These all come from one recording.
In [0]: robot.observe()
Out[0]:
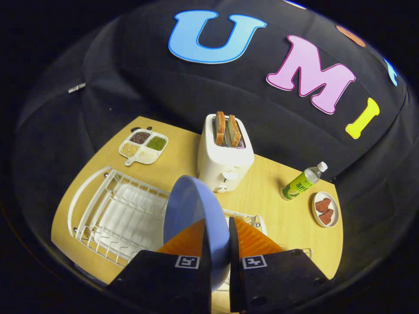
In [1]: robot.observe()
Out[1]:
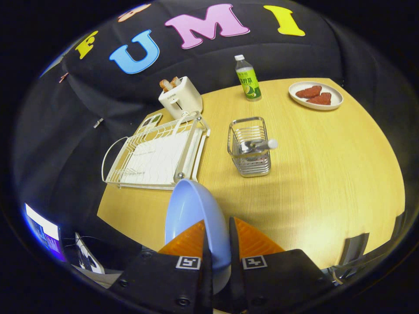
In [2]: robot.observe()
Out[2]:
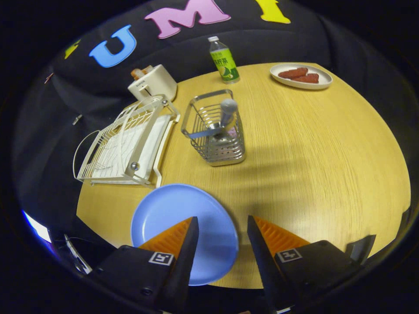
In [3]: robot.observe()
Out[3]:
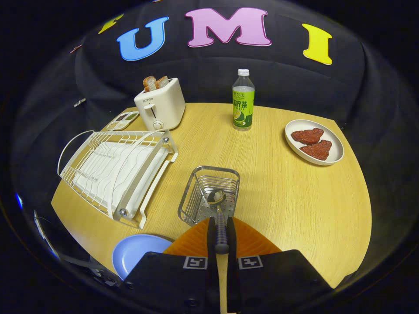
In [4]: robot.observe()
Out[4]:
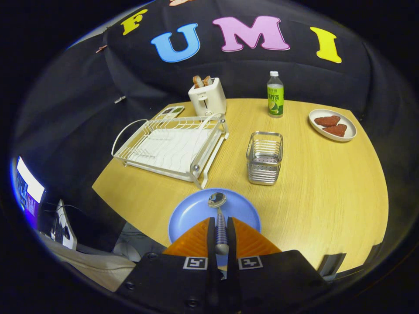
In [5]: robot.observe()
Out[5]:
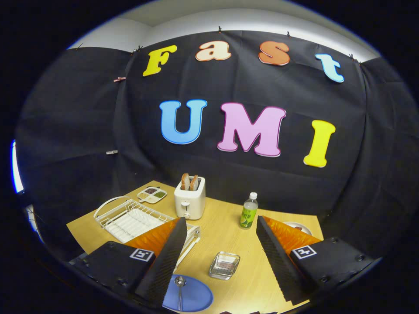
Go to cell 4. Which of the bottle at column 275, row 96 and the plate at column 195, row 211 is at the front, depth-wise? plate
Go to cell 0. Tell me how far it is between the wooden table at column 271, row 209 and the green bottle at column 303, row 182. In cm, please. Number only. 14.5
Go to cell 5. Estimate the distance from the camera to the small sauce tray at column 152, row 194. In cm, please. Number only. 76.0
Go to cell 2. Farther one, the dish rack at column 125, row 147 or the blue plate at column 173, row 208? dish rack
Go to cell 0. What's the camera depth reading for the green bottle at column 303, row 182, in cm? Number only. 36.8
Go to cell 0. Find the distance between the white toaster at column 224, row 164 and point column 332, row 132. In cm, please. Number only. 59.3
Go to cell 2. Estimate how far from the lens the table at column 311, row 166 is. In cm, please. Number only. 17.8
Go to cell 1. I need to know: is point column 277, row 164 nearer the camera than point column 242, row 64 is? Yes.
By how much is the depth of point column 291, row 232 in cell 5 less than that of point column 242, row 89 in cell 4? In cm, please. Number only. 61.0
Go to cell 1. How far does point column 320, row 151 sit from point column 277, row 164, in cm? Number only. 11.6
